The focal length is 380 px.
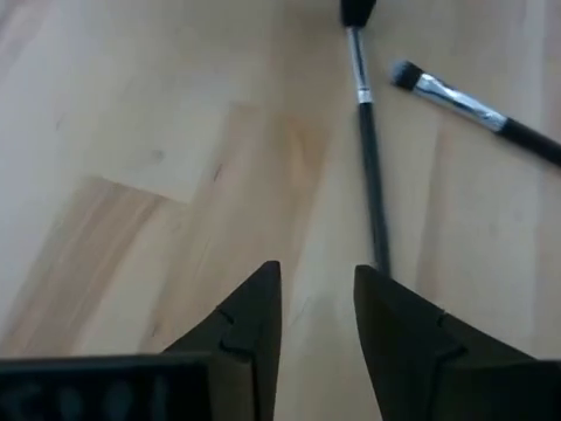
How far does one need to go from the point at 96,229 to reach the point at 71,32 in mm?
83

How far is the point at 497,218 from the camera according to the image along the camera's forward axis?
146 millimetres

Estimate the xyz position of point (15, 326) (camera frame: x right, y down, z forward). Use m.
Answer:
(-0.081, 0.036, 0.116)

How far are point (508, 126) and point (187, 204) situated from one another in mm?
133

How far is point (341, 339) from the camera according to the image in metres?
0.126

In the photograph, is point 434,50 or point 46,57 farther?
point 434,50

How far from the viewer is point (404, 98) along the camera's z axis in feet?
0.521

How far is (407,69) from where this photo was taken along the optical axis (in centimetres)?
15.8

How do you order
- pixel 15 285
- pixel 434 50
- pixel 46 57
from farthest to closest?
pixel 434 50
pixel 46 57
pixel 15 285

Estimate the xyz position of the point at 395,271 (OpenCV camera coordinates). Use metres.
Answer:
(0.041, 0.022, 0.135)

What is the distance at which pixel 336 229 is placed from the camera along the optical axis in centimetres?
13.7

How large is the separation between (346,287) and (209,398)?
9.9 centimetres

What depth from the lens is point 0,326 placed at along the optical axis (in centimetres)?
11.6

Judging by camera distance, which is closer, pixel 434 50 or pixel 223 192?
pixel 223 192

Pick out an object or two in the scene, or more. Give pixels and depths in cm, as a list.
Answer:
- brush handle (368,152): 14.8 cm

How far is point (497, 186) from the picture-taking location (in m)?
0.150

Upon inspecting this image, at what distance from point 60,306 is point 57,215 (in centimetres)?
3.0

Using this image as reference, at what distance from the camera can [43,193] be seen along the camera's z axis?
13.0cm
